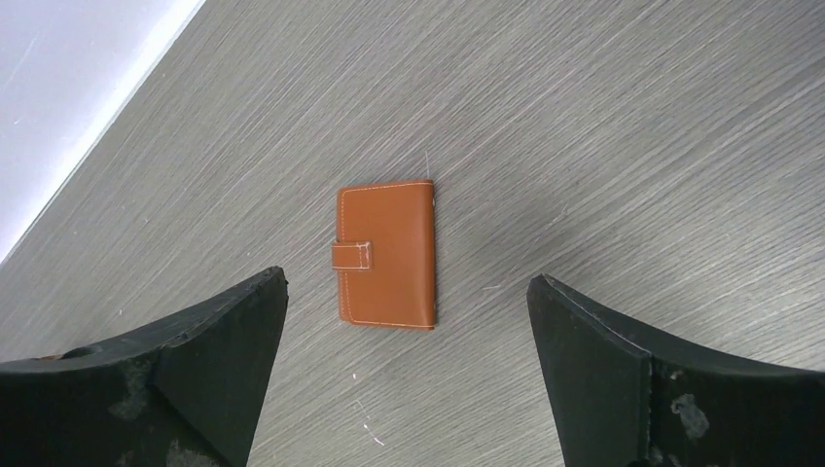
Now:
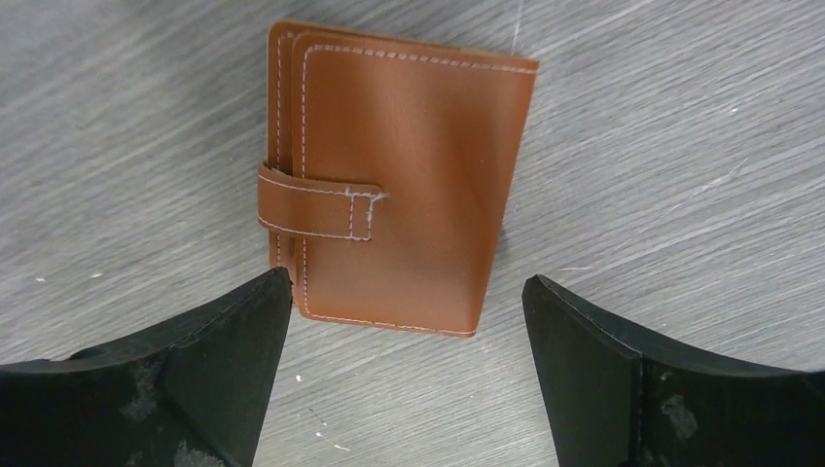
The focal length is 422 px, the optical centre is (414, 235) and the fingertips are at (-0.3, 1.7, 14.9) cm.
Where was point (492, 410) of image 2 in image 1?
[468, 411]
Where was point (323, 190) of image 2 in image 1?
[349, 245]
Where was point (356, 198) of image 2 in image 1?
[361, 248]
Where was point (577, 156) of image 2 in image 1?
[470, 220]
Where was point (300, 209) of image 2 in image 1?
[342, 256]
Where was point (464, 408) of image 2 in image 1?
[449, 407]
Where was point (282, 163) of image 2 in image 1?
[340, 241]
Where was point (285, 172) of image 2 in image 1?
[338, 242]
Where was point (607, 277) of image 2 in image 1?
[513, 292]
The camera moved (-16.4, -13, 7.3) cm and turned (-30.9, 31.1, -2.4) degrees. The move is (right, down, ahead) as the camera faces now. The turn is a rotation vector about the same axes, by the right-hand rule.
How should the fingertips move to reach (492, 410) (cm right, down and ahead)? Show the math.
Match in image 1: (468, 411)
Lens distortion: small
With the camera's turn undone = (468, 411) rotated by (30.9, -31.1, 2.4) degrees = (223, 169)
Parallax in x = 223 − 492 = -269 px
Pixels from centre = 223 − 414 = -191 px
Depth = (focal length × move right − pixels from centre × move ahead) ÷ parallax = (422 × (-16.4) − (-191) × 7.3) ÷ (-269) = (-6920.8 − (-1394.3)) ÷ (-269) = -5526.5 ÷ (-269) = 20.5 cm
Right of the camera = (x − centre x) × depth ÷ focal length = (492 − 414) × 20.5 ÷ 422 = 3.8 cm
Down from the camera = (y − centre y) × depth ÷ focal length = (410 − 235) × 20.5 ÷ 422 = 8.5 cm
From the fingertips = (right, down, depth) − fingertips = (3.8, 8.5, 20.5) − (-0.3, 1.7, 14.9) = (4.1, 6.8, 5.6) cm
If I closed now, would that point be between the fingertips? no
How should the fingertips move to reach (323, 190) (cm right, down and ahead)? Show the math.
Match in image 1: (349, 245)
Lens distortion: small
With the camera's turn undone = (349, 245) rotated by (30.9, -31.1, 2.4) degrees = (17, -63)
Parallax in x = 17 − 323 = -306 px
Pixels from centre = 17 − 414 = -397 px
Depth = (focal length × move right − pixels from centre × move ahead) ÷ parallax = (422 × (-16.4) − (-397) × 7.3) ÷ (-306) = (-6920.8 − (-2898.1)) ÷ (-306) = -4022.7 ÷ (-306) = 13.1 cm
Right of the camera = (x − centre x) × depth ÷ focal length = (323 − 414) × 13.1 ÷ 422 = -2.8 cm
Down from the camera = (y − centre y) × depth ÷ focal length = (190 − 235) × 13.1 ÷ 422 = -1.4 cm
From the fingertips = (right, down, depth) − fingertips = (-2.8, -1.4, 13.1) − (-0.3, 1.7, 14.9) = (-2.5, -3.1, -1.8) cm
If I closed now, would that point be between the fingertips? no
